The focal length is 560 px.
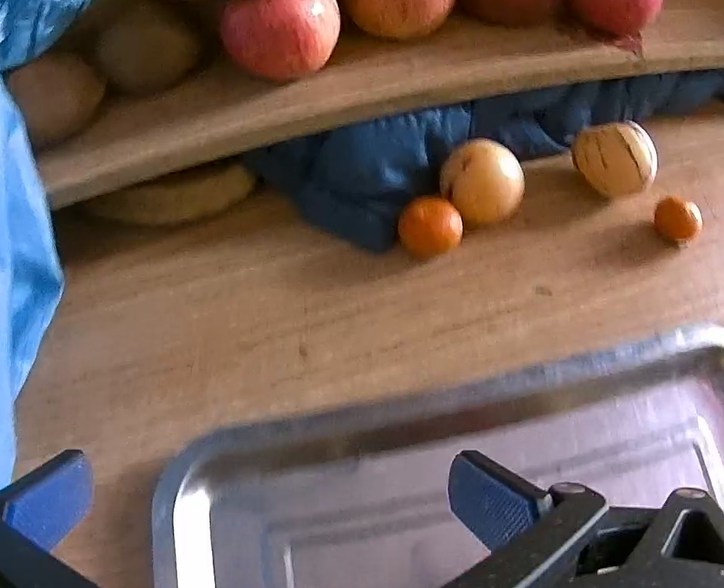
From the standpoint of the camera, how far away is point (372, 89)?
28.0cm

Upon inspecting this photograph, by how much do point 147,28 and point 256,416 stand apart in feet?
0.695

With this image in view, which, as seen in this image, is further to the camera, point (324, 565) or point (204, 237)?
point (204, 237)

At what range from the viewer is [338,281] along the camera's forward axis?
0.967 feet

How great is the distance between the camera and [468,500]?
0.407 ft

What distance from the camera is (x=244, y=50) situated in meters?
0.255

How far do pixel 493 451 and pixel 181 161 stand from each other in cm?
20.6

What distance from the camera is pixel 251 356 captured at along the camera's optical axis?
10.69 inches

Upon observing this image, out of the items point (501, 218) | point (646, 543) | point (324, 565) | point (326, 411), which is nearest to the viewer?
point (646, 543)

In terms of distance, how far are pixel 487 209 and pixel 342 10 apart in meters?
0.147

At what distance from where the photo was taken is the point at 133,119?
0.915ft

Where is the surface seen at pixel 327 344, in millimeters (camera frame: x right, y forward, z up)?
(-17, 274, -25)

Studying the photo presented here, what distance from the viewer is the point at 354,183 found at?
0.296 meters

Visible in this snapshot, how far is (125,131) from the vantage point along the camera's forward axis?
274mm

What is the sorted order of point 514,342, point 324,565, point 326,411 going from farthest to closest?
point 514,342 → point 326,411 → point 324,565

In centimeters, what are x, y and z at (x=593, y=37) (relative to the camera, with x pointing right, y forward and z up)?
(15.1, 30.5, 16.0)

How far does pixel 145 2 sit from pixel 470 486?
0.928ft

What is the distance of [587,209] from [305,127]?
0.172 meters

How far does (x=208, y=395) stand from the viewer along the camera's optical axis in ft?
0.856

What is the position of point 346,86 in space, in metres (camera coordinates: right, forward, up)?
(-0.006, 0.282, 0.110)

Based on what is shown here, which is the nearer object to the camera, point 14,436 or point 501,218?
point 14,436

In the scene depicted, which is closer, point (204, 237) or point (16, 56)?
point (16, 56)

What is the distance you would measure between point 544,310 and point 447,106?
4.74 inches
